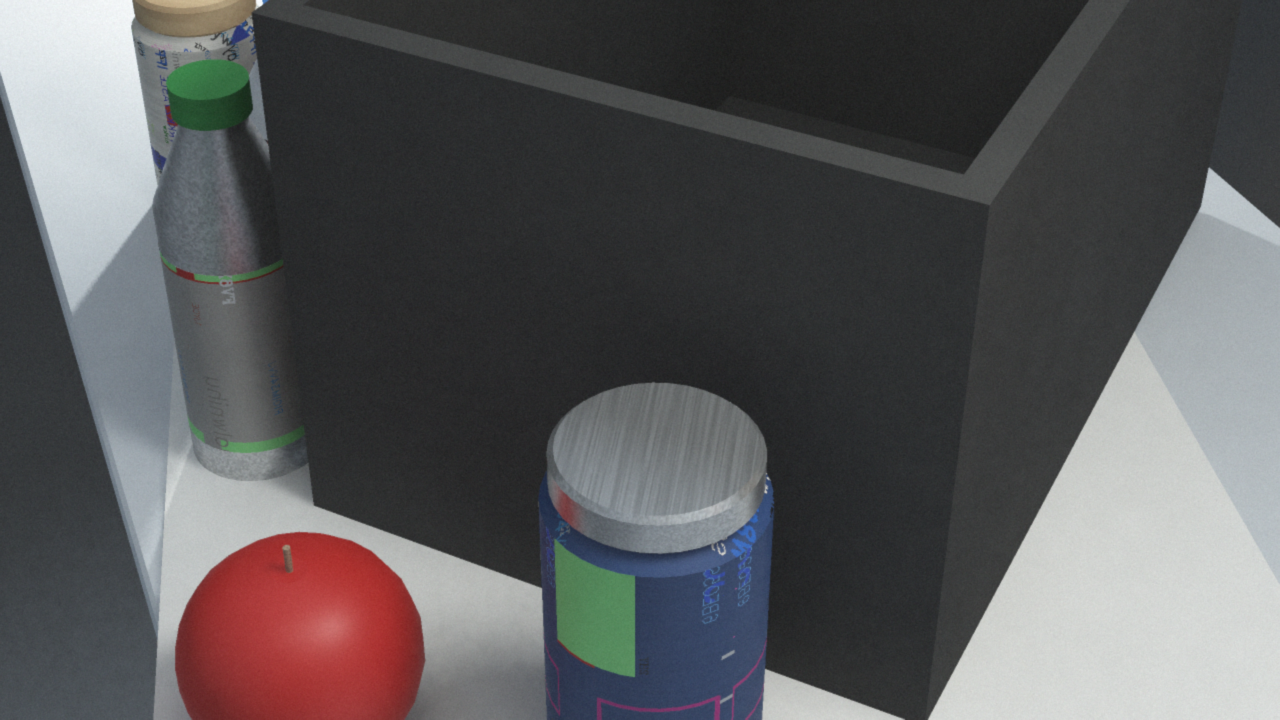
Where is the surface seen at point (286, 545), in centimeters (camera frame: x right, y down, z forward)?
(-11.6, 6.1, 66.9)

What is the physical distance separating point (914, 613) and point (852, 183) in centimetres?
16.7

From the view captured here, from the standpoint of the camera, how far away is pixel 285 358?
0.802 m

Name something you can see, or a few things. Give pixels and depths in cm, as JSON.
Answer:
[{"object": "jar", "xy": [655, 558], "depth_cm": 60.4}]

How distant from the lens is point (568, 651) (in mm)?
640

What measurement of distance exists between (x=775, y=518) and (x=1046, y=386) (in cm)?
12.5

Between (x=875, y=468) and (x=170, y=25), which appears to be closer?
(x=875, y=468)

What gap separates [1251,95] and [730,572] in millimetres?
2001

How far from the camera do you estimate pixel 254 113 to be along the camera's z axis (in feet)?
2.884

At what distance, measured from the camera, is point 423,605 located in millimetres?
772

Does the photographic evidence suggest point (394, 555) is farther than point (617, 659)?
Yes

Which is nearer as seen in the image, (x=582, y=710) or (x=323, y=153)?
(x=582, y=710)

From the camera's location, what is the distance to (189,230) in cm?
75.8

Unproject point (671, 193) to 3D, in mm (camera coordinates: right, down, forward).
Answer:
(10, -53, 643)

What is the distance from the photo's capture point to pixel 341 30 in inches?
26.55

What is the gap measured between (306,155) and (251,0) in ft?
0.826

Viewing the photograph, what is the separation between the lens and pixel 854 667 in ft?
2.375

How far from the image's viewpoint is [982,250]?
1.971ft
